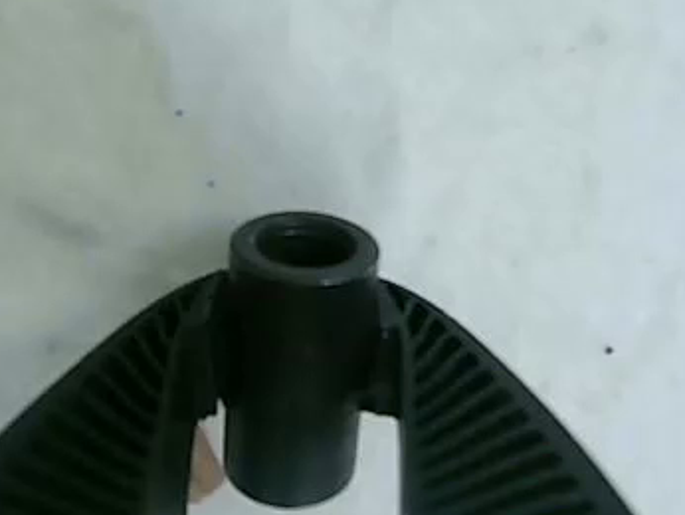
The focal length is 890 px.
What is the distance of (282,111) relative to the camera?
0.425 ft

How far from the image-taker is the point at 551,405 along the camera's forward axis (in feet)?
0.472

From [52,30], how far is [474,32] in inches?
2.38

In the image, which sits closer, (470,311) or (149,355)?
(149,355)

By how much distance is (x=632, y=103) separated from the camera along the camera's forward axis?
5.26 inches

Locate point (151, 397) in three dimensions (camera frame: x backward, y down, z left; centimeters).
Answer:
(-10.6, 1.6, 2.2)

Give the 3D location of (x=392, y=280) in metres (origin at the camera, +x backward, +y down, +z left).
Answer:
(-0.136, 0.003, -0.008)

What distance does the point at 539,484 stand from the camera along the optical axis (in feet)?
0.304

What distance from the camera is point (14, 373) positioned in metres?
0.135

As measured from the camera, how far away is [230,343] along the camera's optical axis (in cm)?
12.0

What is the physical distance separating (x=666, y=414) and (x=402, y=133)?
63mm

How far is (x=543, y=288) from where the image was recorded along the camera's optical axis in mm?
139

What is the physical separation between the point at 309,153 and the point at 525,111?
3.3cm

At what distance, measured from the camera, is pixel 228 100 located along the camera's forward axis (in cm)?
12.9

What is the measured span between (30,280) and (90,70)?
0.032 metres

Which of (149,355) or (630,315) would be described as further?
(630,315)

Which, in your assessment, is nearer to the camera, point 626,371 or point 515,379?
point 515,379
